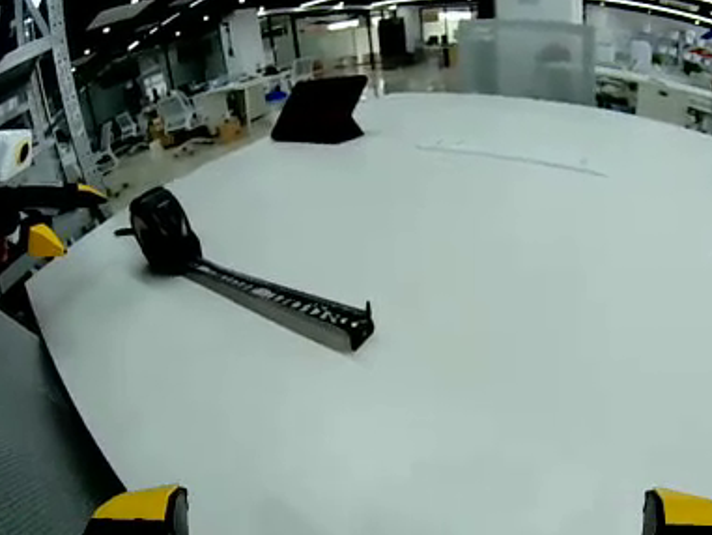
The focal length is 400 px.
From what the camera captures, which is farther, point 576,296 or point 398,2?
point 398,2

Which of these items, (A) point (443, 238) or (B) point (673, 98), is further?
(B) point (673, 98)

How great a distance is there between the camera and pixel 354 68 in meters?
5.090

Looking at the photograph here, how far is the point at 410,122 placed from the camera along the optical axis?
0.759 meters

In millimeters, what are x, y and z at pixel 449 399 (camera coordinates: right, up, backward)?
(52, -74, -210)

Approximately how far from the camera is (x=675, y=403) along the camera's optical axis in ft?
0.546

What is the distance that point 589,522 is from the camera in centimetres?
12.9

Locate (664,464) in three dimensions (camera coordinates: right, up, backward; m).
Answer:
(0.156, -0.101, -0.139)

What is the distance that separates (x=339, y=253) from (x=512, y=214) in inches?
7.01

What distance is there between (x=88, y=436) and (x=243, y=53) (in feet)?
20.445

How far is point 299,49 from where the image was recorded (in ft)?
17.469

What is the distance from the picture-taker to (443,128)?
690 millimetres

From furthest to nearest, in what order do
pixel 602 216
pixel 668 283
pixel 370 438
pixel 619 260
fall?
pixel 602 216 > pixel 619 260 > pixel 668 283 > pixel 370 438

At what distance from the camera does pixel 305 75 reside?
4.880 meters

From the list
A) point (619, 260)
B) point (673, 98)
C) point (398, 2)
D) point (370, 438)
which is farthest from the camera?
point (398, 2)

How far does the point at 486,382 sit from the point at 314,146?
0.583 metres

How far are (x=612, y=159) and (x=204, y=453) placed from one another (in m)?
0.612

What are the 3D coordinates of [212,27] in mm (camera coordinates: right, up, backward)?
(-2357, 3728, -5071)

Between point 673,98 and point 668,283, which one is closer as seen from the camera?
point 668,283

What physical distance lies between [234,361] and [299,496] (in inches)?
4.65

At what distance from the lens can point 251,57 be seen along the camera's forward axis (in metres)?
5.289

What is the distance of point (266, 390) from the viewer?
239mm

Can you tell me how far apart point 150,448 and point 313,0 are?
657.4 cm
